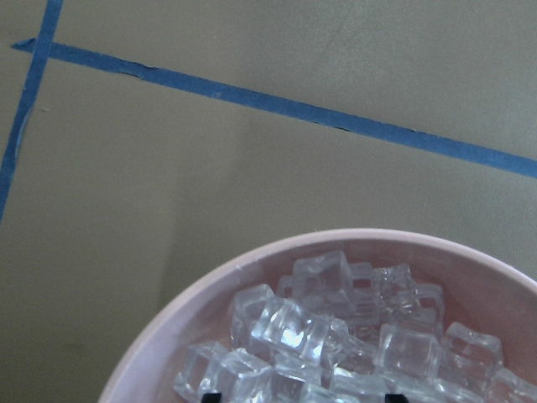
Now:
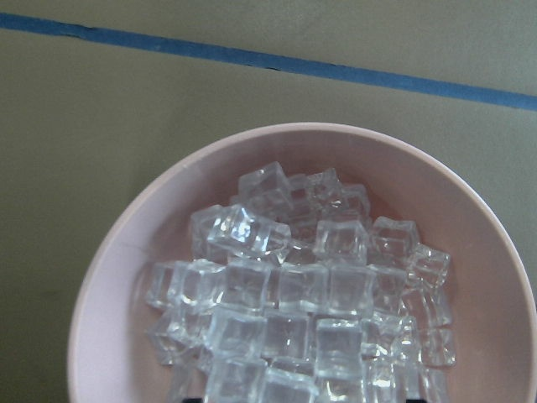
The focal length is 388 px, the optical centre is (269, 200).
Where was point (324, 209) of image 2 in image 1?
[391, 311]
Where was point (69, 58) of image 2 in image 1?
[124, 97]
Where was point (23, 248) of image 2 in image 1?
[51, 294]
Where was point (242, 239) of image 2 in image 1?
[293, 345]
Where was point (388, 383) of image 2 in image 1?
out of view
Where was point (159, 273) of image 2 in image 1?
[191, 355]
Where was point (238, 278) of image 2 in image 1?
[283, 386]
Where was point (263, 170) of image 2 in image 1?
[323, 257]
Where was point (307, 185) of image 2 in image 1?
[373, 278]
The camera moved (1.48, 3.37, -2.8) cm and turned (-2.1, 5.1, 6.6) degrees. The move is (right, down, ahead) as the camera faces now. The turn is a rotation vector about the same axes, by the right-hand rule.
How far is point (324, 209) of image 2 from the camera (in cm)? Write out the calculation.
Match in image 1: (391, 311)
Lens distortion: small
Corrected for the turn = (391, 311) rotated by (2.1, -5.1, -6.6) degrees = (364, 281)
Shift in y = 281 - 209 = 72 px
Pixels from centre = 281 - 200 = 81 px
Depth = (focal length · move down - pixels from centre · move ahead) / shift = (388 · 3.37 - 81 · (-2.8)) / 72 = (1307.56 - (-226.8)) / 72 = 1534.36 / 72 = 21.3 cm
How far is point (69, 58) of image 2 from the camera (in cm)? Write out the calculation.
Match in image 1: (124, 97)
Lens distortion: small
Corrected for the turn = (124, 97) rotated by (2.1, -5.1, -6.6) degrees = (69, 98)
Shift in y = 98 - 58 = 40 px
Pixels from centre = 98 - 200 = -102 px
Depth = (focal length · move down - pixels from centre · move ahead) / shift = (388 · 3.37 - (-102) · (-2.8)) / 40 = (1307.56 - 285.6) / 40 = 1021.96 / 40 = 25.5 cm
